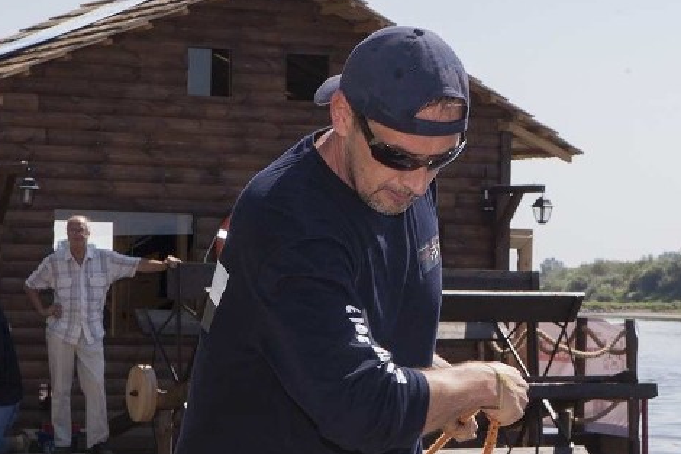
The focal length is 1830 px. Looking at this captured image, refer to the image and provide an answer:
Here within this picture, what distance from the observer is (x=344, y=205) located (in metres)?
3.37

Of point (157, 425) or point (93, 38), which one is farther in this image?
point (93, 38)

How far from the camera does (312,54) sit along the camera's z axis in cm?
1855

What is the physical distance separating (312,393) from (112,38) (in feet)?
47.6

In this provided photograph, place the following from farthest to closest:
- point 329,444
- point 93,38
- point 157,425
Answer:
1. point 93,38
2. point 157,425
3. point 329,444

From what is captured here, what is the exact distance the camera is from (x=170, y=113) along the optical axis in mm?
17804

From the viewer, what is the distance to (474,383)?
334 cm

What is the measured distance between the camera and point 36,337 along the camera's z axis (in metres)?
17.0

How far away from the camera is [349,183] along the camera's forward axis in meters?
3.42

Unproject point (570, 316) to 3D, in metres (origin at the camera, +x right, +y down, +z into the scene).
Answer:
(1.97, 0.77, 15.67)

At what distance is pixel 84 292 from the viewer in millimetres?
15045

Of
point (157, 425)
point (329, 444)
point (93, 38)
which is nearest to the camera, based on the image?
point (329, 444)

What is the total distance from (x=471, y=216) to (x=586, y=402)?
2.87 meters

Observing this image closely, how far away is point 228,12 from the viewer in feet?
59.5

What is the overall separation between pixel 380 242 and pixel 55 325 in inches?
473

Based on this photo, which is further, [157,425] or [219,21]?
[219,21]

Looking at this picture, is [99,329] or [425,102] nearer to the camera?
[425,102]

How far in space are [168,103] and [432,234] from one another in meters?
14.3

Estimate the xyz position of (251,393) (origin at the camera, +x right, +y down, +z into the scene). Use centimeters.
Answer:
(-16, 30, 333)

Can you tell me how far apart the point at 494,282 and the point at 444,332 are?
2.13 ft

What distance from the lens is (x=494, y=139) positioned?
64.1 feet

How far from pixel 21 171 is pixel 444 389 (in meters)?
13.9

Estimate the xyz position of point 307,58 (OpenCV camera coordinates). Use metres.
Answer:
(-0.33, -1.70, 18.64)
